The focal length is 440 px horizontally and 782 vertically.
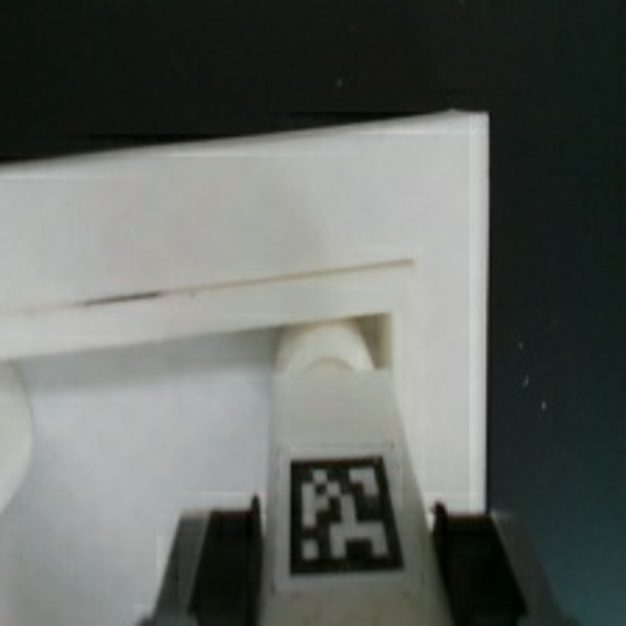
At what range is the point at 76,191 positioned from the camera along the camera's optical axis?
0.380ft

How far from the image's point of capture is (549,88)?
14.6 cm

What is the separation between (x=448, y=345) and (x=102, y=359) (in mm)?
112

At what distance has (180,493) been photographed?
157 mm

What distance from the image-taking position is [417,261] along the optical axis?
0.122 m

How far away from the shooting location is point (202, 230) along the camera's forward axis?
0.118 m

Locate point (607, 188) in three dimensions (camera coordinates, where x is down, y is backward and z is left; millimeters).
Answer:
(-23, -151, -99)

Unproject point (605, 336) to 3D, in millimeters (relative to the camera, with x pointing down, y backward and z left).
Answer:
(6, -159, -103)

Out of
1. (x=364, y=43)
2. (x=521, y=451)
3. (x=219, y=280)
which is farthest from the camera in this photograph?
(x=521, y=451)

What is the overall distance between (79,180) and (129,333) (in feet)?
0.084

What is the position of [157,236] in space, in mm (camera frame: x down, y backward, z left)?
(-11, -118, 43)

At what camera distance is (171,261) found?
119mm

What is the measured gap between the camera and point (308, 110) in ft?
0.469

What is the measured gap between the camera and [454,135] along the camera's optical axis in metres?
0.118

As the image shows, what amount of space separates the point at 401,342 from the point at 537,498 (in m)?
0.081

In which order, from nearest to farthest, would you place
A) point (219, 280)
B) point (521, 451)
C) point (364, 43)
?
point (219, 280) → point (364, 43) → point (521, 451)

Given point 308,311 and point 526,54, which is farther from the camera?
point 526,54

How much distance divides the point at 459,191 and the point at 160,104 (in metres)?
0.092

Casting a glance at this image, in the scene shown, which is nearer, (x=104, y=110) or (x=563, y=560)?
(x=104, y=110)

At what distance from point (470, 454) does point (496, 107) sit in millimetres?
65

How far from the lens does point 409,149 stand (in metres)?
0.118

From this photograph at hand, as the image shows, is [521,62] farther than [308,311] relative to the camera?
Yes

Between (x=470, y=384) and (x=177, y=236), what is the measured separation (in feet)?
0.281
